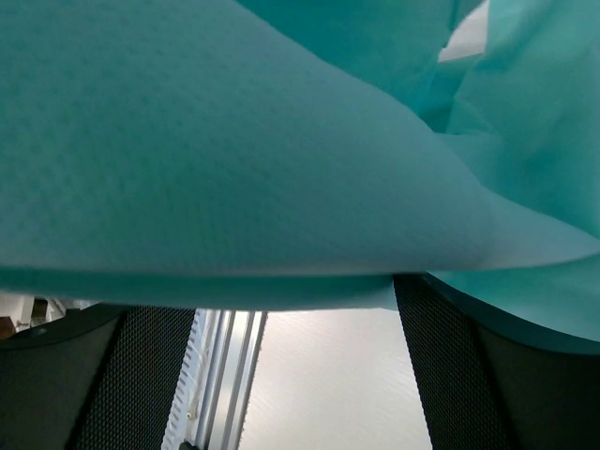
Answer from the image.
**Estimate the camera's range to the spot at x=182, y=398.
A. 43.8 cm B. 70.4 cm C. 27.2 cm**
A.

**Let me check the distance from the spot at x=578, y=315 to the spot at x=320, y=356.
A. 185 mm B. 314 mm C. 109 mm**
A.

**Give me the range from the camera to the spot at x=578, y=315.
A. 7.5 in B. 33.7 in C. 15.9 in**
A.

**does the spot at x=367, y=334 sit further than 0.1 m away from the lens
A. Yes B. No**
A.

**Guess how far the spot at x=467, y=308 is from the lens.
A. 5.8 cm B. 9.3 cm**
B.

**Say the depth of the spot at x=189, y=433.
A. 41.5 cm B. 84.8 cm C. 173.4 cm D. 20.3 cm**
A.

